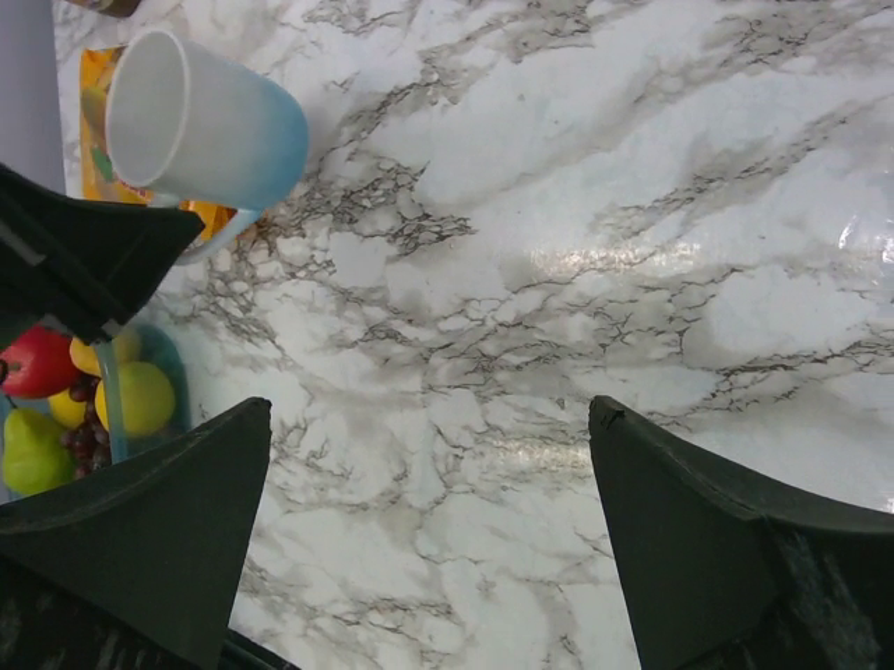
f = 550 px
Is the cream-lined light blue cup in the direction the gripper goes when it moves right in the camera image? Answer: no
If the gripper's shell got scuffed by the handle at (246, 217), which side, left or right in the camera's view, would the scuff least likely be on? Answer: right
